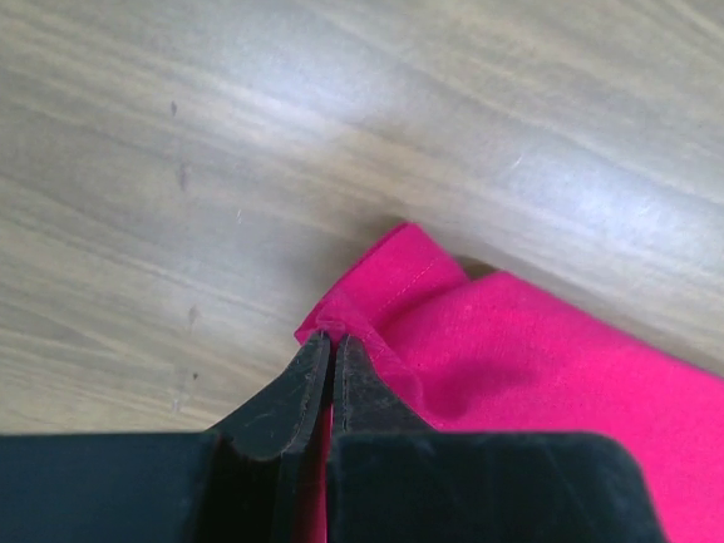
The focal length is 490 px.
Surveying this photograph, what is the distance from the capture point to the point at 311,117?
19.1cm

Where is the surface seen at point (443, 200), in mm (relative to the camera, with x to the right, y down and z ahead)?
(33, -29, 199)

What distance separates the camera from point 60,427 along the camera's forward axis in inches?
8.60

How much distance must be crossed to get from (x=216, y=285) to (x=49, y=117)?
90 millimetres

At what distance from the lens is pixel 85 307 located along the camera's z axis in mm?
206

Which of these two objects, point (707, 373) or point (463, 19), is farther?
point (707, 373)

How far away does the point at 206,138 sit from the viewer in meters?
0.19

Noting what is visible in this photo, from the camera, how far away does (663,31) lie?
186 mm

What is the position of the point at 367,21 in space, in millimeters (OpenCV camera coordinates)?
(2, -92, 184)

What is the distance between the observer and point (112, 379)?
0.701 feet

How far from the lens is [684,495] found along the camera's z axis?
0.23m

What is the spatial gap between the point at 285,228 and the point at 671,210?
0.16 meters

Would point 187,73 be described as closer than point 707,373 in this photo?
Yes

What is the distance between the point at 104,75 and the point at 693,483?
0.31 meters

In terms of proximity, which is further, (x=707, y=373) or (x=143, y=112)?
(x=707, y=373)

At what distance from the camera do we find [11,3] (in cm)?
17.9

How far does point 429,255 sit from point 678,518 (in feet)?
0.59

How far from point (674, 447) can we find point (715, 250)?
0.09 meters

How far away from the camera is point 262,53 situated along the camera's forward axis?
18.5 centimetres

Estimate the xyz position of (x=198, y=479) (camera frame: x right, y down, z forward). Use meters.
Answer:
(-0.011, 0.014, 0.033)

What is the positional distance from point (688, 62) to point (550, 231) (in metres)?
0.08
